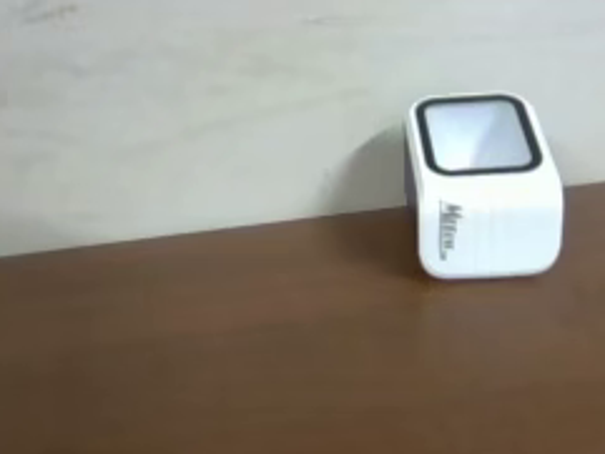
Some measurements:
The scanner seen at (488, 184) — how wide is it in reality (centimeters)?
Close to 9.3 cm.
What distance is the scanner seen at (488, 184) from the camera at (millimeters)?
Approximately 503 mm.
